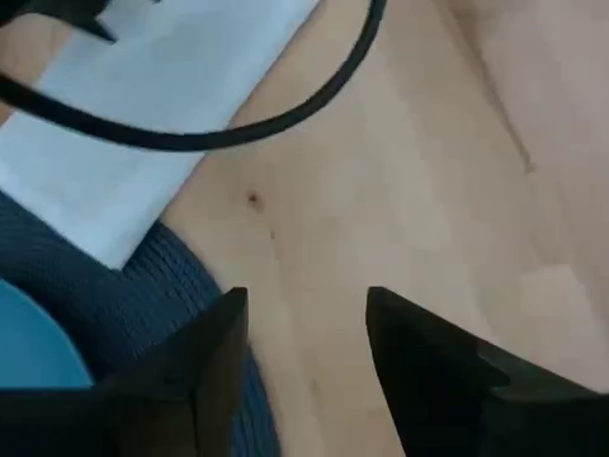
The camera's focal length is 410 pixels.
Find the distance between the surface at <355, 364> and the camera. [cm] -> approximately 20 cm
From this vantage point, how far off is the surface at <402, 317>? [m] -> approximately 0.09 m
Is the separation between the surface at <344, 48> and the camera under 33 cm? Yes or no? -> yes
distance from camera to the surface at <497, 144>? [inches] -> approximately 9 in
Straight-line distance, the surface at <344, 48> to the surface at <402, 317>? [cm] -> approximately 20 cm
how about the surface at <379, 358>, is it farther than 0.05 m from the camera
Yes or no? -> yes
